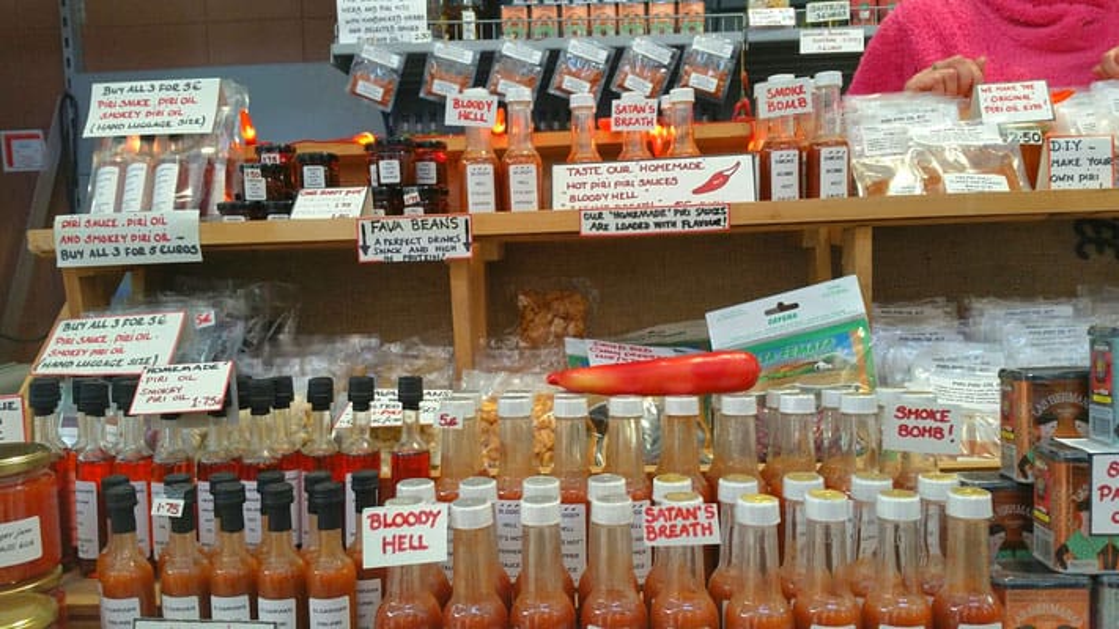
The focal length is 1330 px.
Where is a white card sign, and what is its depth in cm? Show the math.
Pixel: (110, 345)
Opposite edges: (40, 357), (181, 329)
Apparent size = √((181 - 40)² + (357 - 329)²) = 144 px
Real size ≈ 12.7 cm
Distance from the camera = focal length × real size / apparent size = 1330 × 12.7 / 144 = 117.3 cm
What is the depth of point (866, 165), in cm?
119.2
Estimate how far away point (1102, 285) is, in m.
1.355
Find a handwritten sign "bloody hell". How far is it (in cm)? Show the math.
Pixel: (405, 535)
Opposite edges: (362, 540), (446, 530)
Apparent size = √((446 - 362)² + (540 - 530)²) = 85 px
Real size ≈ 5.6 cm
Distance from the camera = focal length × real size / apparent size = 1330 × 5.6 / 85 = 87.6 cm
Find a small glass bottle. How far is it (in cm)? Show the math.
Pixel: (331, 563)
Opposite edges: (328, 481), (334, 626)
Apparent size = √((334 - 328)² + (626 - 481)²) = 145 px
Real size ≈ 10.3 cm
Distance from the camera = focal length × real size / apparent size = 1330 × 10.3 / 145 = 94.5 cm
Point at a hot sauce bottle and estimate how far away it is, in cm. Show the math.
Pixel: (92, 475)
Opposite edges: (87, 576), (93, 381)
Apparent size = √((93 - 87)² + (576 - 381)²) = 195 px
Real size ≈ 15.8 cm
Distance from the camera = focal length × real size / apparent size = 1330 × 15.8 / 195 = 107.8 cm
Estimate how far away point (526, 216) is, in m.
1.127
